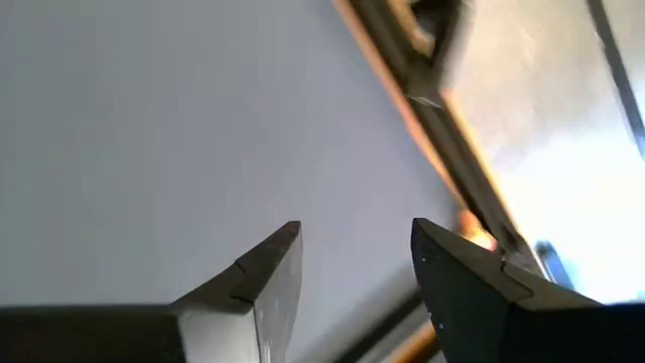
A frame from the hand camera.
**For the spot at (288, 282) and the spot at (44, 204), whose distance to the camera is larger?**
The spot at (44, 204).

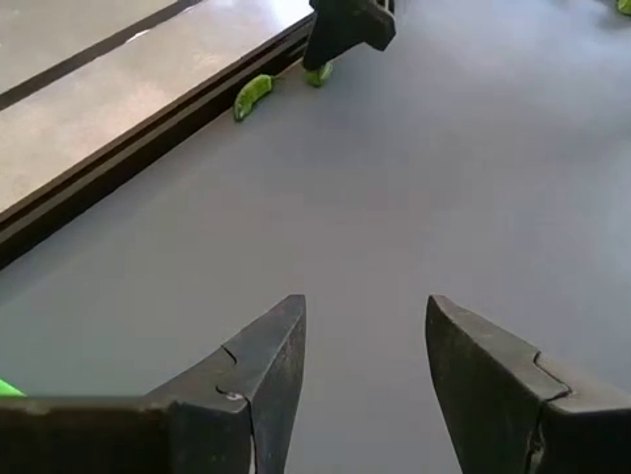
**For the spot at (162, 250) and the spot at (481, 34), whose distance to the camera is larger?**
The spot at (481, 34).

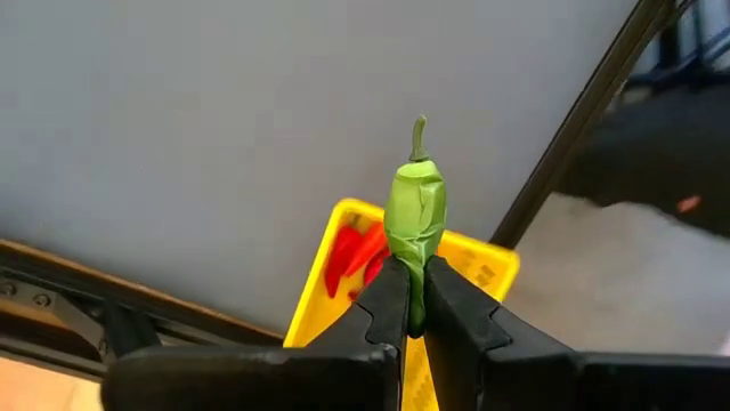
**For the spot at (619, 328) and the spot at (496, 45), whose distance to the camera is larger?**
The spot at (619, 328).

